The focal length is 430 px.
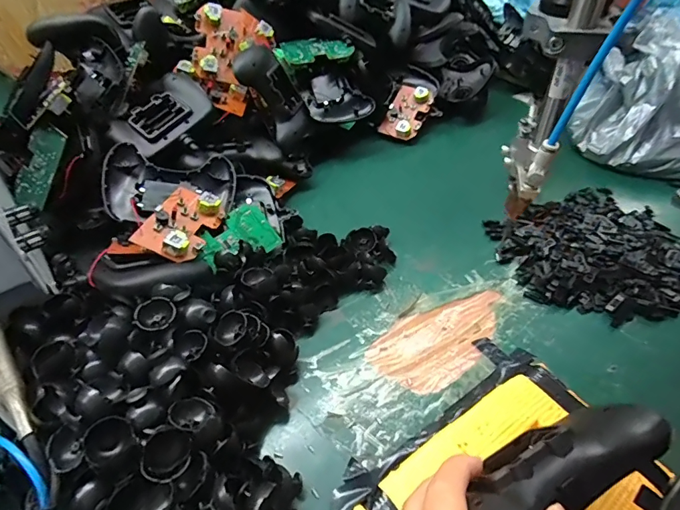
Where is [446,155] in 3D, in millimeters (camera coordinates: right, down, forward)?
(166, -155, 665)

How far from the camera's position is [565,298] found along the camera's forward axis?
16.30 inches

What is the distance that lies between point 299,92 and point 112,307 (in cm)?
38.7

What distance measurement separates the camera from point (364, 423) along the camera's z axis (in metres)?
0.328

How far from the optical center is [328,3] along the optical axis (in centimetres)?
60.1

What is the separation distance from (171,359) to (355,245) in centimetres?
23.6

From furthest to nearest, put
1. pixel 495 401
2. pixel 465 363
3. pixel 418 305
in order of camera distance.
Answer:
pixel 418 305, pixel 465 363, pixel 495 401

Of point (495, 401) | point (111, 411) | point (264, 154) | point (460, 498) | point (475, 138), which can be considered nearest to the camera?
point (460, 498)

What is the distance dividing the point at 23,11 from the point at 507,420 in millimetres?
760

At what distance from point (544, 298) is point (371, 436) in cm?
22.6

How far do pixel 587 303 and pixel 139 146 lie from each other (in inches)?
18.93

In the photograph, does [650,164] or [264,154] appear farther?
[650,164]

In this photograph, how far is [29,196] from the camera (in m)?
0.438

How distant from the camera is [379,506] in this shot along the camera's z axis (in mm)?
272

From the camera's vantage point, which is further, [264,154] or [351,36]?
[351,36]

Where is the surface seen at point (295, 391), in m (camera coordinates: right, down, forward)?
(-0.036, 0.111, 0.346)

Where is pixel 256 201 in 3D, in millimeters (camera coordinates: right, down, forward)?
(-94, -59, 475)

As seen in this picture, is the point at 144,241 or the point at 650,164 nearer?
the point at 144,241

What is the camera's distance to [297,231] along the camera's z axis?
18.01 inches

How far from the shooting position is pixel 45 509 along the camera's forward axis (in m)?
0.250

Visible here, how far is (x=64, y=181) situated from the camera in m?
0.428

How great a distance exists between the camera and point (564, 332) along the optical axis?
395mm

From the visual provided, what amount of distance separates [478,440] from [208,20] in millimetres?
540
